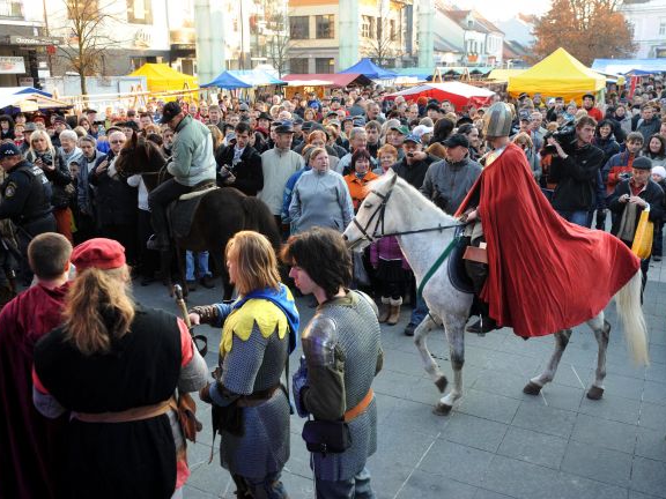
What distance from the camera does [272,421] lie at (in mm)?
3268

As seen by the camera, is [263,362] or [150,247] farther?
[150,247]

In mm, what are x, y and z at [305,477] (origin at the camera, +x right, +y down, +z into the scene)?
(-194, 1628, 4396)

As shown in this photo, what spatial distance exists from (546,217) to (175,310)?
15.9 ft

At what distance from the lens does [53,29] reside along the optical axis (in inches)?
1200

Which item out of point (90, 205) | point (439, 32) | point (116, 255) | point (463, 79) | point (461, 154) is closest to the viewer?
point (116, 255)

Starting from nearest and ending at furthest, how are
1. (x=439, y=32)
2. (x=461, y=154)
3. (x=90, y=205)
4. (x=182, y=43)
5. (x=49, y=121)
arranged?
(x=461, y=154)
(x=90, y=205)
(x=49, y=121)
(x=182, y=43)
(x=439, y=32)

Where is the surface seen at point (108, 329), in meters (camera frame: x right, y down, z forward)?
(-0.92, 0.33, 2.52)

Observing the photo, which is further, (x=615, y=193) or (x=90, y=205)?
(x=90, y=205)

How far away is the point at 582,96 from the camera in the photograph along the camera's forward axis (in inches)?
706

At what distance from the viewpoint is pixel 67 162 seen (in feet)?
30.4

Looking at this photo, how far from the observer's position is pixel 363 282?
735 cm

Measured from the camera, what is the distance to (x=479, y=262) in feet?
16.3

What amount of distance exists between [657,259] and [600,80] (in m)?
9.34

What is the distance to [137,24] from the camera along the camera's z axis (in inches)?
1450

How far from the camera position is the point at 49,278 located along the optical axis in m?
3.11

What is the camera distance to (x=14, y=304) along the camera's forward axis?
9.85ft

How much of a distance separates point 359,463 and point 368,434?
149 millimetres

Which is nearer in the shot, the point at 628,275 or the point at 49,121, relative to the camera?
the point at 628,275

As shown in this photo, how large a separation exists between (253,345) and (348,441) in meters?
0.65

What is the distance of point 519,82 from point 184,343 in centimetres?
1703

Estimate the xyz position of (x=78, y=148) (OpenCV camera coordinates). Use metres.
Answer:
(-3.94, -1.56, 9.49)

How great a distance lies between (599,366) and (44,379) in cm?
467
